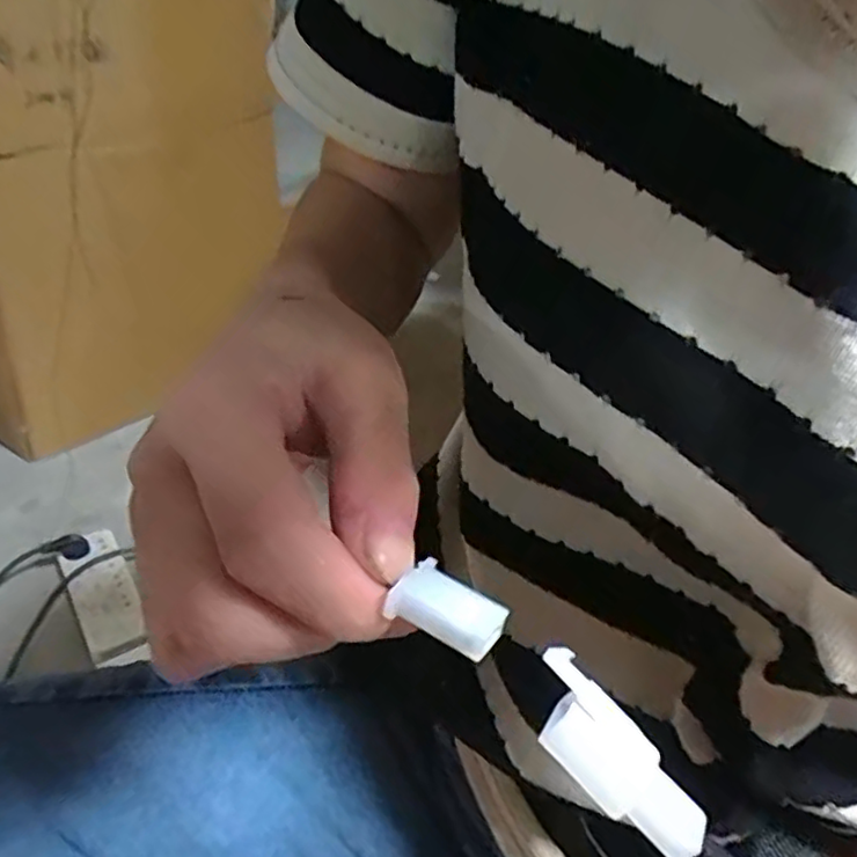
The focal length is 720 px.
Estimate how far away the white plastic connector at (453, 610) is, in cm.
13.3
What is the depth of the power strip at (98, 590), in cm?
95.1
